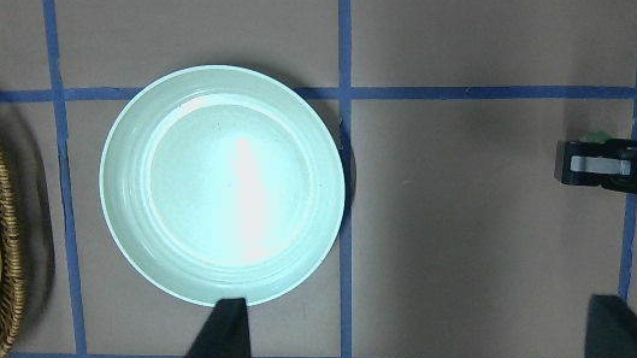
Prompt: What distance along the pointing axis separates the jaws from the plate at (223,180) in millimetres? Tell me briefly.
Response: Roughly 307 millimetres.

Prompt: How far should you strafe to line up with the plate at (223,180) in millimetres? Tell me briefly.
Response: Should be 145 millimetres to the left.

